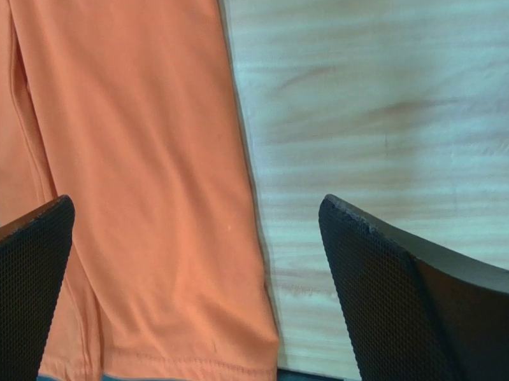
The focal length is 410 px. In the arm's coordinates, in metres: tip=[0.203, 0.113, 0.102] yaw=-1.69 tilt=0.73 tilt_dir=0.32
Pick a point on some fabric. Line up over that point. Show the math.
Fabric: at (74, 3)
Spot straight below the gripper: (257, 145)
Error right in the image ~ -0.110 m
Error up in the image ~ 0.081 m
Image right, in the arm's axes = (cos(yaw), sin(yaw)) = (cos(-1.69), sin(-1.69)) = (-0.119, -0.993)
Image up, in the arm's axes = (-sin(yaw), cos(yaw)) = (0.993, -0.119)
Move = error right * image right + error up * image up = -0.110 * (-0.119, -0.993) + 0.081 * (0.993, -0.119) = (0.094, 0.100) m
Goal = tip + move = (0.203, 0.113) + (0.094, 0.100) = (0.297, 0.213) m
Distance to move = sqrt(0.094**2 + 0.100**2) = 0.137 m
Lined up before moving (within 0.02 m)? 0.137 >= 0.02, so no
